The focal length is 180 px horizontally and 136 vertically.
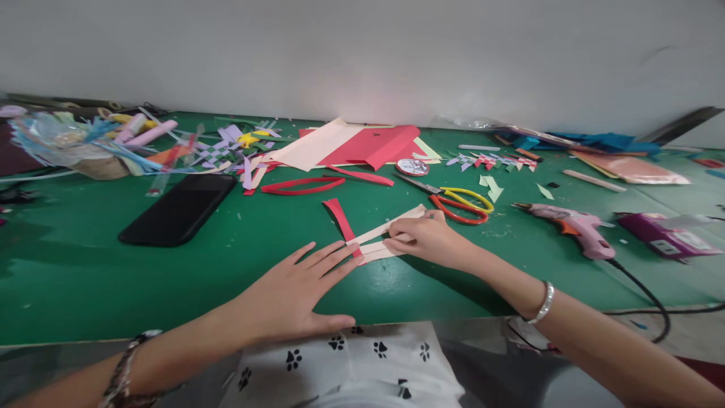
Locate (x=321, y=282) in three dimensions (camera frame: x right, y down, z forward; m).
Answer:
(-0.039, 0.118, 0.200)

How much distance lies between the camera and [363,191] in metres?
0.332

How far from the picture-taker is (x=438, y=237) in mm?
207

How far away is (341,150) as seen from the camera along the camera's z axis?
41.6cm

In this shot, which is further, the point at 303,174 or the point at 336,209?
the point at 303,174

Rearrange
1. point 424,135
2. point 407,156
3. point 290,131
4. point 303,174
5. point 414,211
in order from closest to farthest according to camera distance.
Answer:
point 414,211
point 303,174
point 407,156
point 290,131
point 424,135

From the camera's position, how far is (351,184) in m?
0.340

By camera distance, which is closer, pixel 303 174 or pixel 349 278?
pixel 349 278

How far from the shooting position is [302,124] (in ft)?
1.650

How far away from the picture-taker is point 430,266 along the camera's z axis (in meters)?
0.238

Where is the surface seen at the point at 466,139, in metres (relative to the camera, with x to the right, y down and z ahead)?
(0.326, -0.250, 0.533)

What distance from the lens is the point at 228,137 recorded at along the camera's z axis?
1.264 feet

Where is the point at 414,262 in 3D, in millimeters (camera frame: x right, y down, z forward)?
(77, 105, 241)

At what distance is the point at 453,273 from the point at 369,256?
0.110 metres

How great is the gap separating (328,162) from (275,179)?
0.118 meters

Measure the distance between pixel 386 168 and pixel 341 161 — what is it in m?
0.100

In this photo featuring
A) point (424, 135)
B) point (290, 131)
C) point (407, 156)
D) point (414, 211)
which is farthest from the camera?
point (424, 135)

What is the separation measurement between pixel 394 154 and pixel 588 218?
378 millimetres

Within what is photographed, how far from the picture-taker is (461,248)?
0.199 m

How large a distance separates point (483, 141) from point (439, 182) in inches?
12.54

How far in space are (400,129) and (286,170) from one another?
1.250ft

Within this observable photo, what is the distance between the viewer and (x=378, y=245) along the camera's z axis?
0.255 meters

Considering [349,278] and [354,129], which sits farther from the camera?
[354,129]
